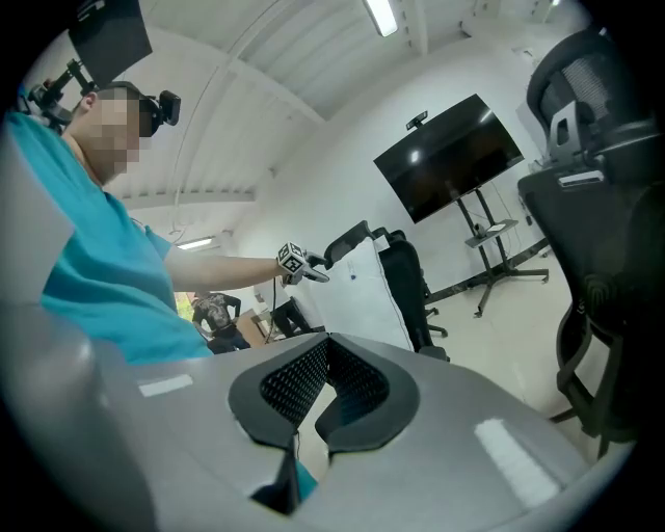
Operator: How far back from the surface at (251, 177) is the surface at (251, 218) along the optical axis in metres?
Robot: approx. 0.57 metres
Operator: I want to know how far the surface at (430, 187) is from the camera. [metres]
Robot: approx. 1.12 metres
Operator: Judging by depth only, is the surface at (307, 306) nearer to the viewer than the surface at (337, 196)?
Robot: no
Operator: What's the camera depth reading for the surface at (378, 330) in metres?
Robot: approx. 0.49 metres
